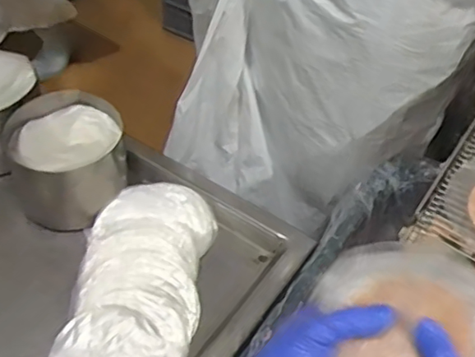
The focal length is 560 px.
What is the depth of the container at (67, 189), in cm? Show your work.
Edges: (63, 90), (63, 231)
Physical size ≈ 18.0 cm
Size in pixels = 231 - 90 = 141 px
Distance from the camera = focal length · physical size / size in pixels = 560 · 18.0 / 141 = 71.5 cm
